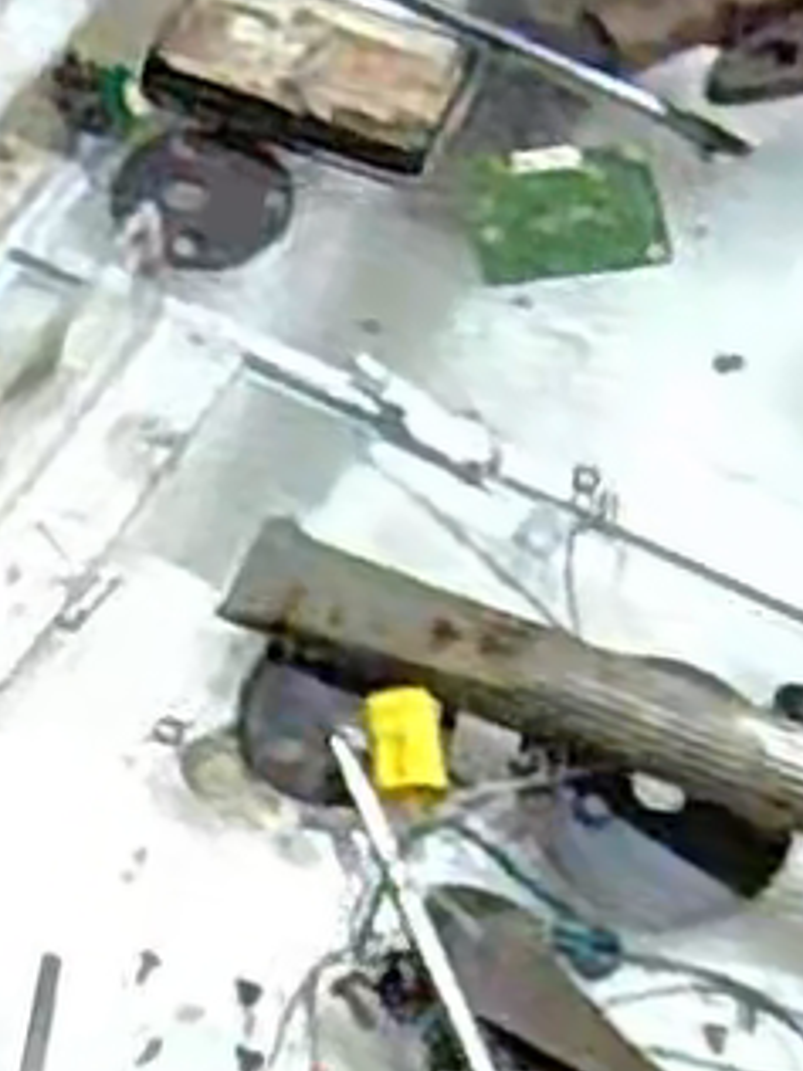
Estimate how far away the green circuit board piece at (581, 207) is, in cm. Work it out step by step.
Endpoints: (467, 218), (667, 219)
True span ~ 6.2 cm
Span in pixels = sqrt((667 - 467)**2 + (219 - 218)**2) = 200 px
Focal length ~ 2200 px
Depth = focal length * true span / span in pixels = 2200 * 6.2 / 200 = 68.2 cm
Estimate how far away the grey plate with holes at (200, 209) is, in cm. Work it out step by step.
Endpoints: (108, 200), (294, 200)
True span ~ 5.8 cm
Span in pixels = 294 - 108 = 186 px
Depth = focal length * true span / span in pixels = 2200 * 5.8 / 186 = 68.6 cm
